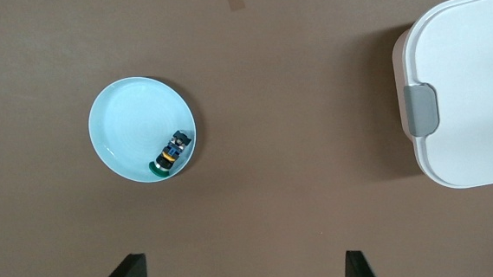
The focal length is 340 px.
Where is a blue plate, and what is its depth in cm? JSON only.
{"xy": [129, 113], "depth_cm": 58.2}
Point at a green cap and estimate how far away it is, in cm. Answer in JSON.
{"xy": [158, 170], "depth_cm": 57.3}
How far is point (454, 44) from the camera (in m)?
0.391
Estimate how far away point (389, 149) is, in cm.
58.1
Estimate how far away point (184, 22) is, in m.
0.543
